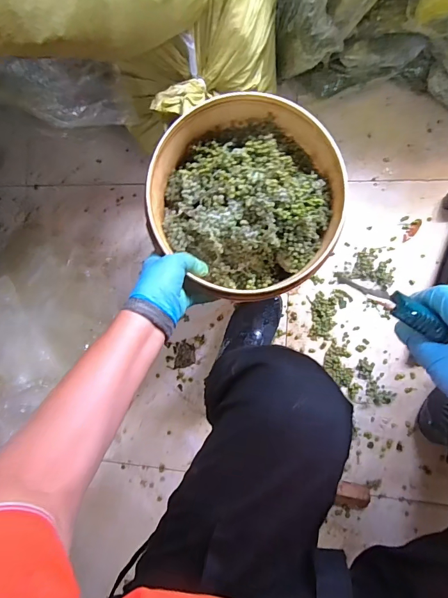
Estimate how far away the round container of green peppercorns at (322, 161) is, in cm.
49.7
